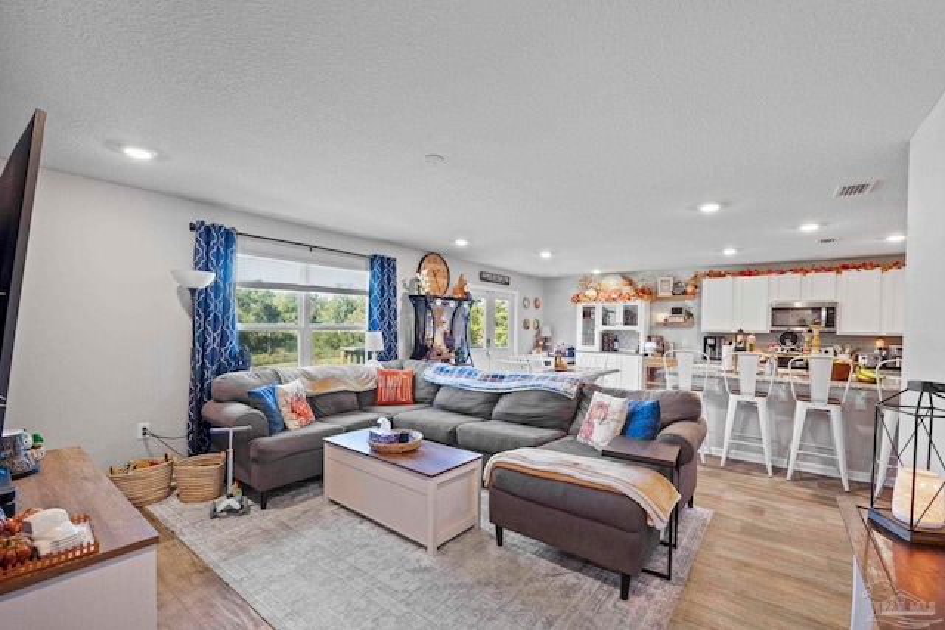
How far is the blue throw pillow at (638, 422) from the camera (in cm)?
302.1
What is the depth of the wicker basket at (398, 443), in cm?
286.1
